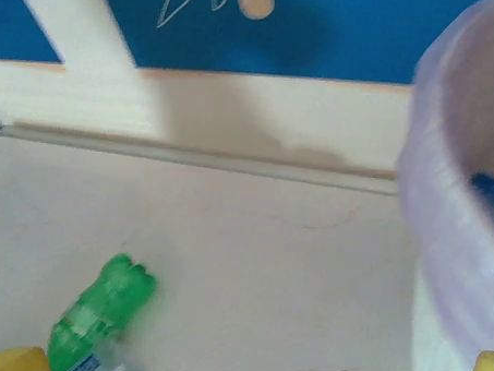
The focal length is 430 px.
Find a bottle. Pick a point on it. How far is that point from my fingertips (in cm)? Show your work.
Where the fingertips would meet: at (261, 370), depth ≈ 9.4 cm
Bottle: at (103, 310), depth ≈ 44.0 cm
Forward = object depth - fingertip depth = 44.0 - 9.4 = 34.6 cm
Right of the fingertips ≈ -15.8 cm
Down from the fingertips ≈ 6.2 cm
Total distance = √(forward² + right² + down²) = √(34.6² + (-15.8)² + 6.2²) = 38.5 cm
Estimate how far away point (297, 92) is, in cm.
50.1
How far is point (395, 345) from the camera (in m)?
0.417
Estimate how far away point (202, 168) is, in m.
0.609
